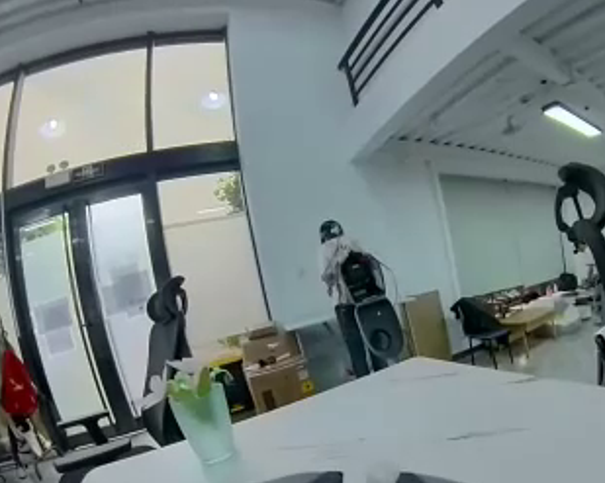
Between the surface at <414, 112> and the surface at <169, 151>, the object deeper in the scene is the surface at <169, 151>.
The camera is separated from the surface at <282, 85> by 3.50 m.
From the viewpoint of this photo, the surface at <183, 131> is 3.37 m away.
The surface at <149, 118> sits 3.32 m from the camera.
